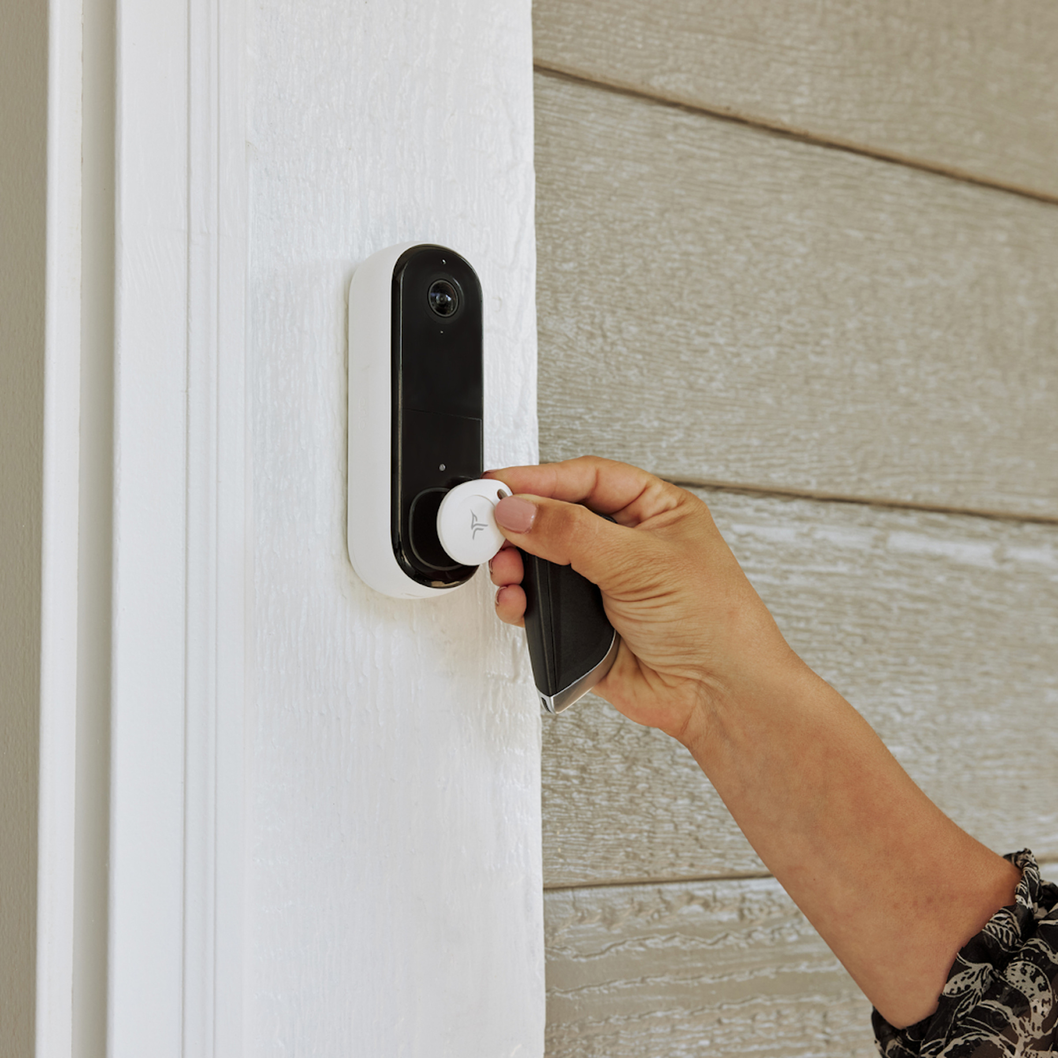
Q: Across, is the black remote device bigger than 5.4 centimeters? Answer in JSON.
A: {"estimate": false}
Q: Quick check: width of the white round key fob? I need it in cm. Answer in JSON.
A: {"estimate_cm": 3.2}
